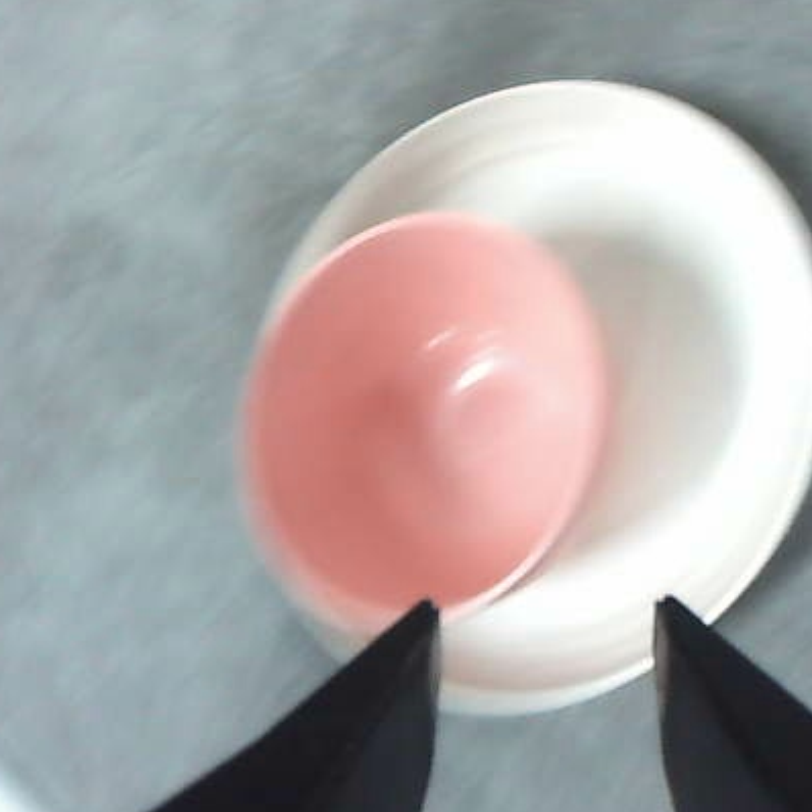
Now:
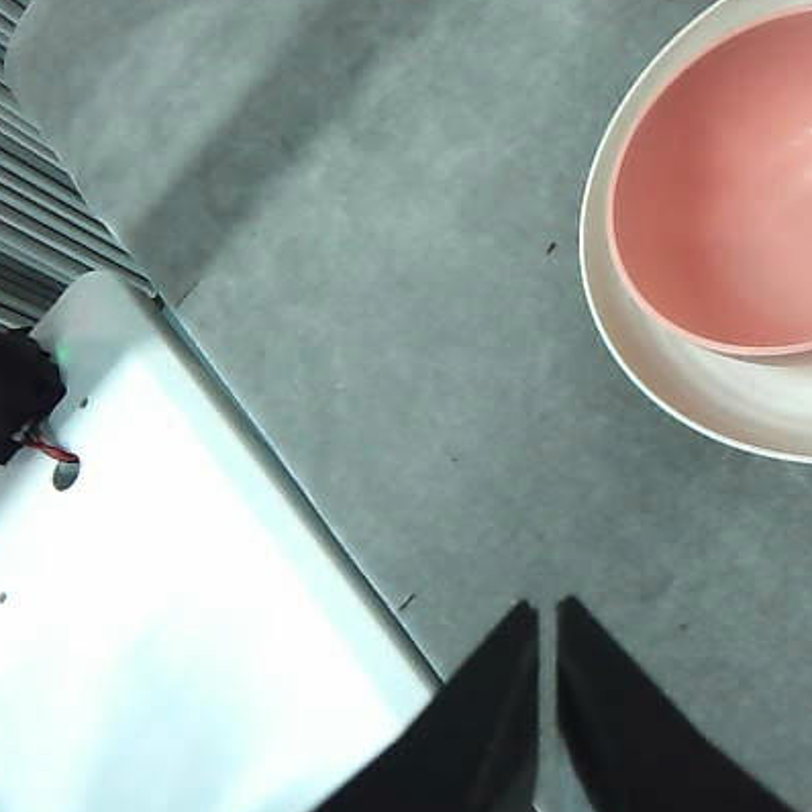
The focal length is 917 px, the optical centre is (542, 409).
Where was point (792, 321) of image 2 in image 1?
[488, 532]
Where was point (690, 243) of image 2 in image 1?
[364, 477]
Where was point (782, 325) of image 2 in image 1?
[478, 540]
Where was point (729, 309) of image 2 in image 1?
[422, 537]
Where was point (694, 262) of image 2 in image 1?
[374, 496]
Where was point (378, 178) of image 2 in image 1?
[65, 459]
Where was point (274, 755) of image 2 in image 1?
out of view
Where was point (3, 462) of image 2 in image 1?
out of view
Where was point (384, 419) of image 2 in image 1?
[125, 736]
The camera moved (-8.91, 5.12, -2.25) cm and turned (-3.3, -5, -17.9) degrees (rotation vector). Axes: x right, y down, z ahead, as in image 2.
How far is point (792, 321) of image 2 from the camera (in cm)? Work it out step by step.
Same point in image 1: (488, 532)
Lens distortion: small
Without the rotation = (488, 532) rotated by (3.3, 5, 17.9) degrees = (540, 469)
Shift in x = 540 - 792 = -252 px
Pixels from centre = 540 - 542 = -2 px
Depth = (focal length × move right - pixels from centre × move ahead) / shift = (917 × (-8.91) - (-2) × (-2.25)) / (-252) = (-8170.47 - 4.5) / (-252) = -8174.97 / (-252) = 32.4 cm
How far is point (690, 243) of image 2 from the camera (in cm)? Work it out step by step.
Same point in image 1: (364, 477)
Lens distortion: small
Without the rotation = (364, 477) rotated by (3.3, 5, 17.9) degrees = (441, 380)
Shift in x = 441 - 690 = -249 px
Pixels from centre = 441 - 542 = -101 px
Depth = (focal length × move right - pixels from centre × move ahead) / shift = (917 × (-8.91) - (-101) × (-2.25)) / (-249) = (-8170.47 - 227.25) / (-249) = -8397.72 / (-249) = 33.7 cm
